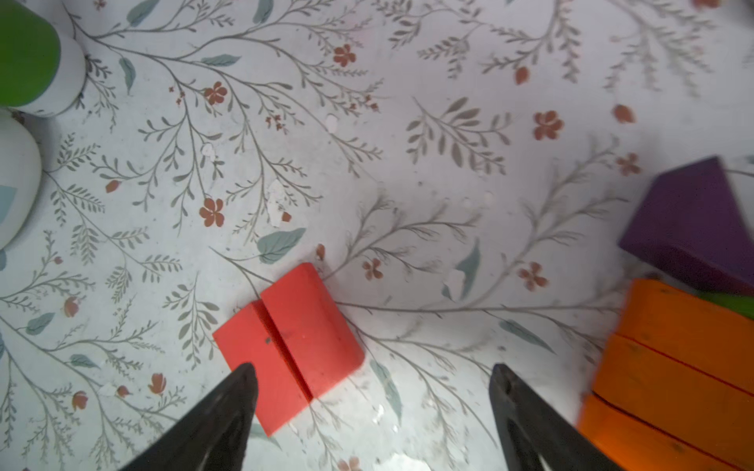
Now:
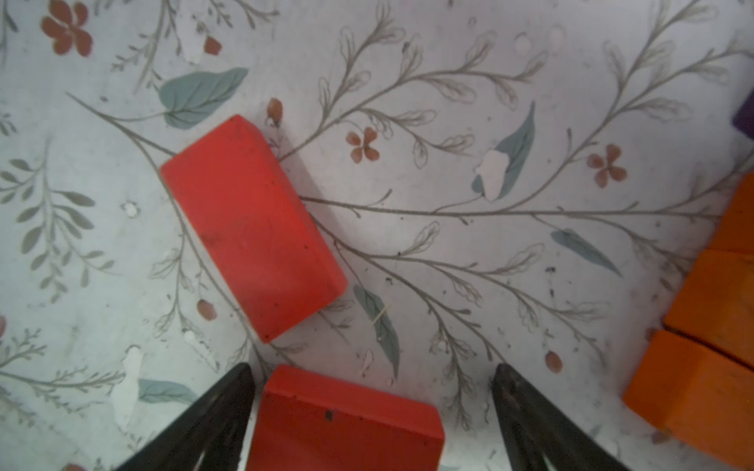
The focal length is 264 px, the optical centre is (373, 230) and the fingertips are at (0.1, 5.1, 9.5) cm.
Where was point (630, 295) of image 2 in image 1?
[563, 367]
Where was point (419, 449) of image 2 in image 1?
out of view
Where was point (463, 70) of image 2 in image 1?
[431, 221]
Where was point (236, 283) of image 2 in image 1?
[299, 360]
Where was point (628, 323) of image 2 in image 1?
[564, 388]
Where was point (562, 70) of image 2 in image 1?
[494, 217]
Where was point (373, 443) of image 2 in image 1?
out of view
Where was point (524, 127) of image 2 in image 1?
[472, 254]
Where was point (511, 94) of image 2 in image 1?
[462, 234]
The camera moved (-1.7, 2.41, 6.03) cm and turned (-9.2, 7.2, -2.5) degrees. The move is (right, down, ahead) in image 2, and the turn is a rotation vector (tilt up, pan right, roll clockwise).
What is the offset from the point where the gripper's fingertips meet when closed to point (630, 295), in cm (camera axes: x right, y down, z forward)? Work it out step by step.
In image 1: (563, 367)
Lens distortion: small
Without the rotation = (563, 367) rotated by (9.2, -7.2, 2.5) degrees = (502, 316)
Shift in x = 502 - 630 = -128 px
Pixels from centre = 502 - 373 = 129 px
Depth = (focal length × move right - pixels from centre × move ahead) / shift = (264 × (-1.7) - 129 × 6.03) / (-128) = (-448.8 - 777.87) / (-128) = -1226.67 / (-128) = 9.6 cm
Right of the camera ≈ 9.4 cm
Down from the camera ≈ 2.2 cm
Offset = (right, down, depth) - fingertips = (9.4, 2.2, 9.6) - (0.1, 5.1, 9.5) = (9.3, -2.9, 0.1) cm
Between the fingers? no
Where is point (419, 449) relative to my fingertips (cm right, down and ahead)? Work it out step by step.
In image 1: out of view, so can't triangulate
Depth by eye ≈ 8.6 cm
Right of the camera ≈ 1.5 cm
Down from the camera ≈ 6.7 cm
Offset = (right, down, depth) - fingertips = (1.5, 6.7, 8.6) - (0.1, 5.1, 9.5) = (1.4, 1.6, -0.9) cm
Between the fingers? maybe
